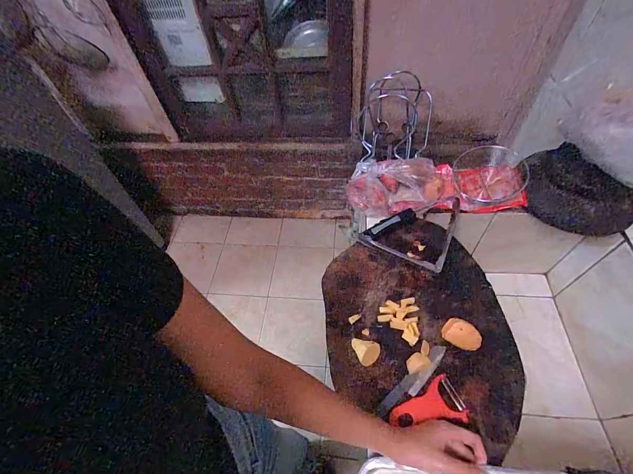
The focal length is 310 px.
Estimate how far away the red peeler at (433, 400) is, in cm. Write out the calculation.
Endpoints: (388, 415), (468, 413)
True size ≈ 11.9 cm
Apparent size = √((468 - 388)² + (415 - 413)²) = 80 px
Depth = focal length × true size / apparent size = 310 × 11.9 / 80 = 46.1 cm
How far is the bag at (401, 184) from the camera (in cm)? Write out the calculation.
Endpoints: (346, 192), (443, 184)
True size ≈ 22.7 cm
Apparent size = √((443 - 346)² + (192 - 184)²) = 97 px
Depth = focal length × true size / apparent size = 310 × 22.7 / 97 = 72.5 cm
